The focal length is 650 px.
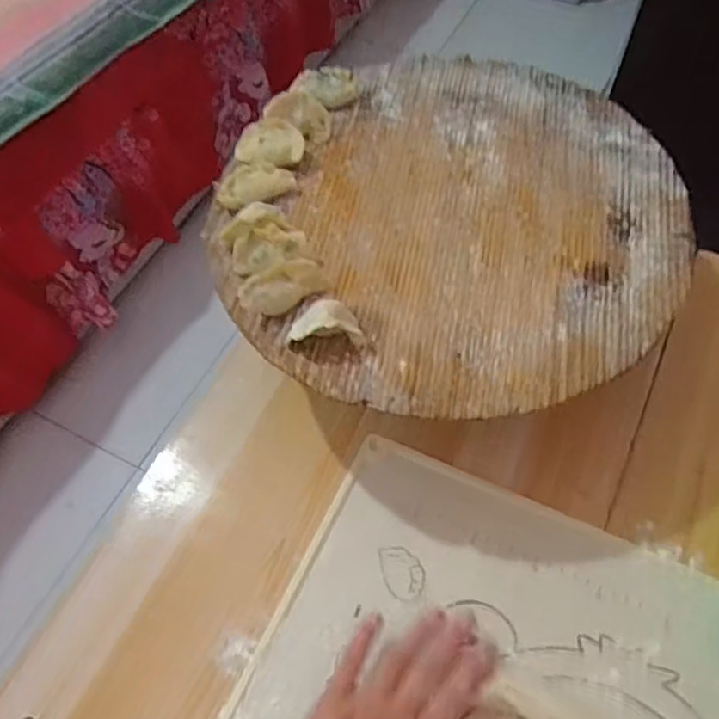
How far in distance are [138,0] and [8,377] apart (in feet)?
2.071

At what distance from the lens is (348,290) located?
18.51 inches

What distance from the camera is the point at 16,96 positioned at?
881 millimetres

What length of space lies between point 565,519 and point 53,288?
0.918 meters

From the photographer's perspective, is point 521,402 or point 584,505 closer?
point 521,402

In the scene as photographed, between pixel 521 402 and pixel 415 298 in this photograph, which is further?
pixel 415 298

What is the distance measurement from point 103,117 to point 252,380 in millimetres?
684

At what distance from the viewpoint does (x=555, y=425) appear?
541 millimetres

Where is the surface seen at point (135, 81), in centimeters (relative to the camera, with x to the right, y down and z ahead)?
(-36.4, -45.1, 106.1)

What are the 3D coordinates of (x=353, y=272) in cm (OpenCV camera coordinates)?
(-0.4, -6.4, 47.9)

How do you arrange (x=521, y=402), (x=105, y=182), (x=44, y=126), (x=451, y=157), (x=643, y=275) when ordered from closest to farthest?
(x=521, y=402) < (x=643, y=275) < (x=451, y=157) < (x=44, y=126) < (x=105, y=182)

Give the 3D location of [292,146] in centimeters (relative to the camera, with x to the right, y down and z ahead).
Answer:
(-5.4, -17.1, 52.6)

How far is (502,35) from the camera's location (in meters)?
1.713

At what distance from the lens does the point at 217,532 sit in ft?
1.691

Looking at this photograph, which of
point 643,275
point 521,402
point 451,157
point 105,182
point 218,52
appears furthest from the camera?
point 218,52

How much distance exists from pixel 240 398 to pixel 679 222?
37.7 centimetres

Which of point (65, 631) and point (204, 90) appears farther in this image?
point (204, 90)

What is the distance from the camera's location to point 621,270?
1.537 feet

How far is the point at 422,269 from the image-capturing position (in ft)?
1.570

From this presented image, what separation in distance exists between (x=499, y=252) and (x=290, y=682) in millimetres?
339

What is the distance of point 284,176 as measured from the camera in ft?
1.702

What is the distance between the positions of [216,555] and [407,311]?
23.9 cm

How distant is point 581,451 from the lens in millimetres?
531
